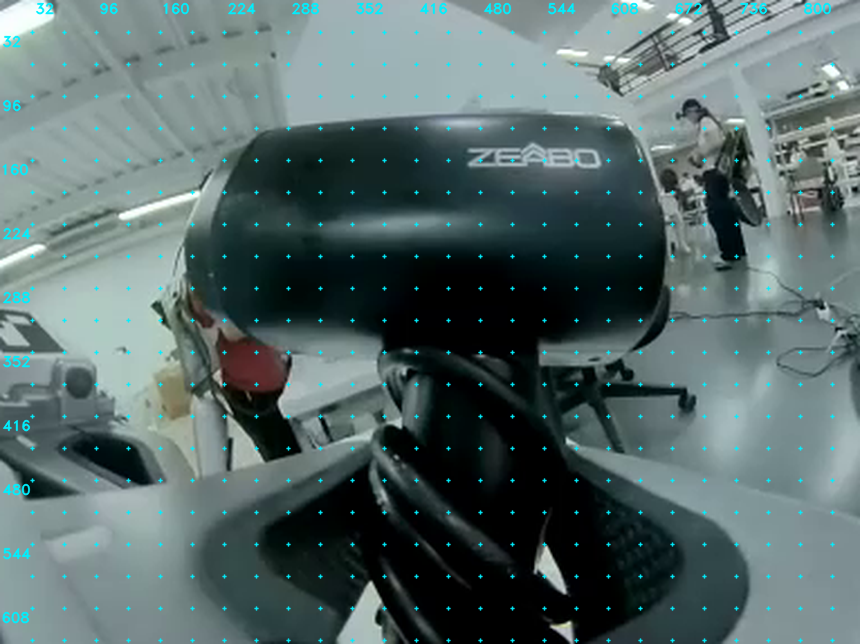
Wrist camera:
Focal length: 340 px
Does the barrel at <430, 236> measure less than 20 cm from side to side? yes
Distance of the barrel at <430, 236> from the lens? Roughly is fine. 8 cm
